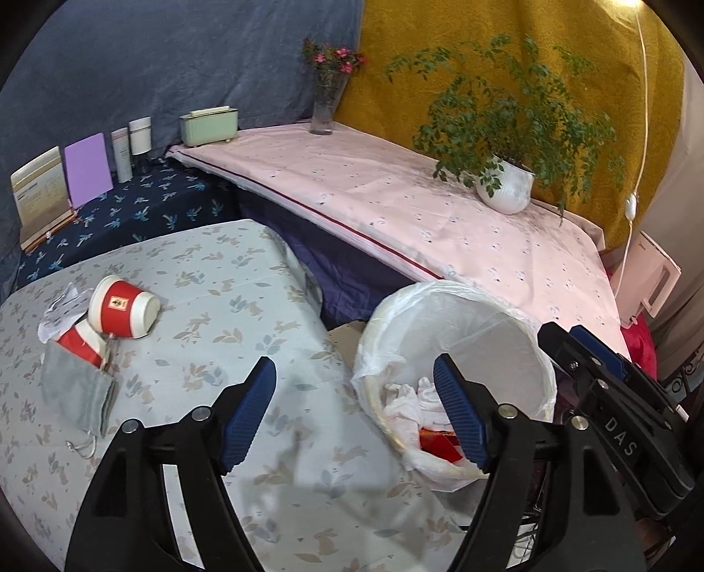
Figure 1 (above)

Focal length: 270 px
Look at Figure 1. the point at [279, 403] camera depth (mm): 225
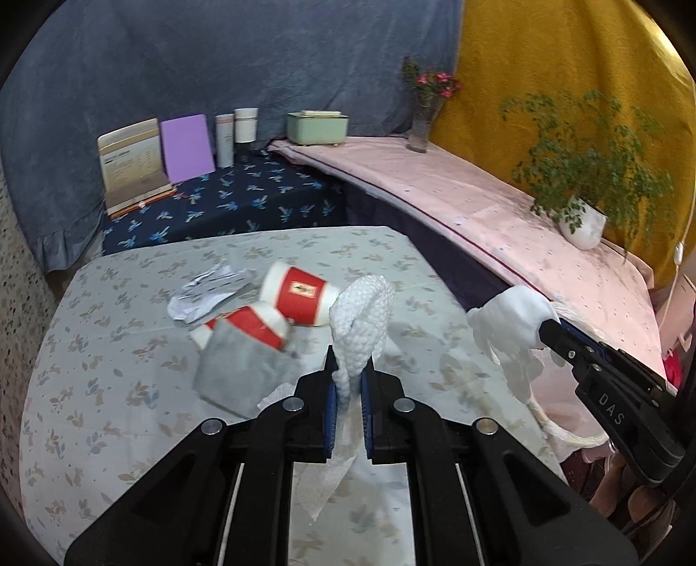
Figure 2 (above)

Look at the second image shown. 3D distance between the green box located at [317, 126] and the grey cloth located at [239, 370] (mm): 810
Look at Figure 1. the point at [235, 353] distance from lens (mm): 257
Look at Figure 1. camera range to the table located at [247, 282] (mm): 336
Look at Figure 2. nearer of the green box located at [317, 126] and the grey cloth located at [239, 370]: grey cloth
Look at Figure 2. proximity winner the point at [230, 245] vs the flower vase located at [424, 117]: point at [230, 245]
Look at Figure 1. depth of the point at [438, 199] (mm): 585
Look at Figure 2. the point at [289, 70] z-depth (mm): 705
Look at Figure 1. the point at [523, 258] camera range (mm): 452
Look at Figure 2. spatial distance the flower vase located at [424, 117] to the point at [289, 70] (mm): 585
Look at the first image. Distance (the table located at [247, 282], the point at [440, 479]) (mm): 317
